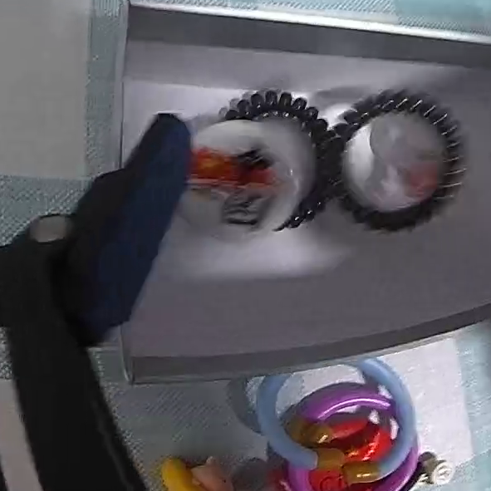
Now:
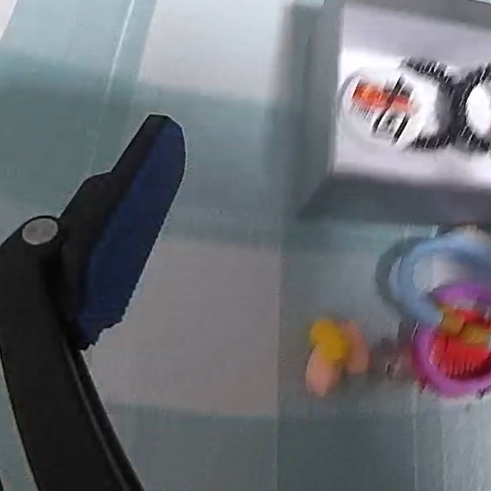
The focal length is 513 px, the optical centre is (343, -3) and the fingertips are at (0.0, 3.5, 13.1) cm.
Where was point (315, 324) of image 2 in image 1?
[163, 468]
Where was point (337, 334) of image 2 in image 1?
[193, 486]
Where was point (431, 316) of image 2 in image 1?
[304, 459]
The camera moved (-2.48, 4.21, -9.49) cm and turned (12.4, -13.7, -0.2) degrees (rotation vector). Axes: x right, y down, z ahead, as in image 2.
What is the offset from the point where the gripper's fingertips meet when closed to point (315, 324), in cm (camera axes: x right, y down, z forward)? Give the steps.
Same point in image 1: (163, 468)
Lens distortion: too large to triangulate
Depth ≈ 17.2 cm
Right of the camera ≈ -1.1 cm
Down from the camera ≈ 12.8 cm
Offset = (right, down, depth) − fingertips = (-1.1, 12.8, 17.2) − (0.0, 3.5, 13.1) = (-1.1, 9.3, 4.1) cm
Would the fingertips close on that exact spot? no
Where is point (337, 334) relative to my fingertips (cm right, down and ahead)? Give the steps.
Same point in image 1: (193, 486)
Lens distortion: too large to triangulate
Depth ≈ 16.5 cm
Right of the camera ≈ -0.2 cm
Down from the camera ≈ 12.8 cm
Offset = (right, down, depth) − fingertips = (-0.2, 12.8, 16.5) − (0.0, 3.5, 13.1) = (-0.2, 9.3, 3.4) cm
Would the fingertips close on that exact spot? no
